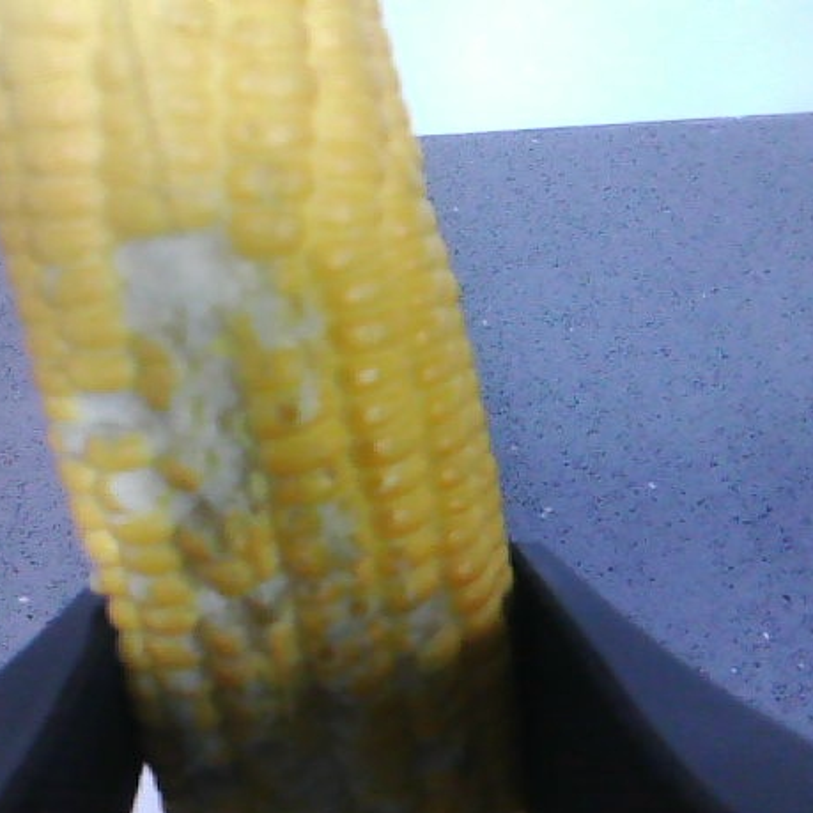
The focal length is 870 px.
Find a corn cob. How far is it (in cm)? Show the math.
Pixel: (236, 293)
Endpoints: (60, 470), (471, 363)
Size in the image = √((471 - 60)² + (470 - 363)²) = 425 px
Real size ≈ 4.5 cm
Distance = focal length · real size / size in the image = 870 · 4.5 / 425 = 9.2 cm
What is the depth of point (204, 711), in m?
0.102
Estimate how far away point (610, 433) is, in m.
0.461
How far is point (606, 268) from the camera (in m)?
0.517
